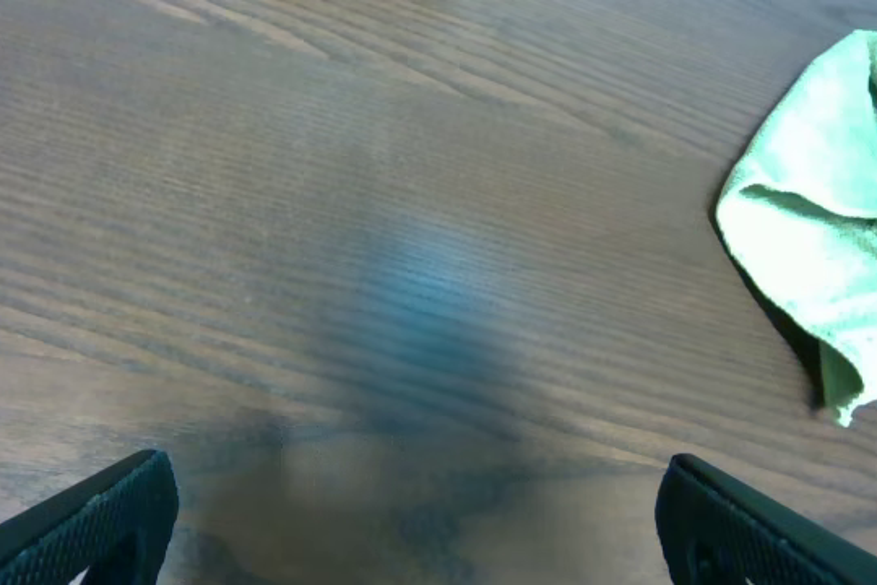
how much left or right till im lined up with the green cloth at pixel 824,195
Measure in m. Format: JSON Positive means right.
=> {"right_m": 0.236}
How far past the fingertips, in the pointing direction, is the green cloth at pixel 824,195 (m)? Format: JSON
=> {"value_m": 0.222}
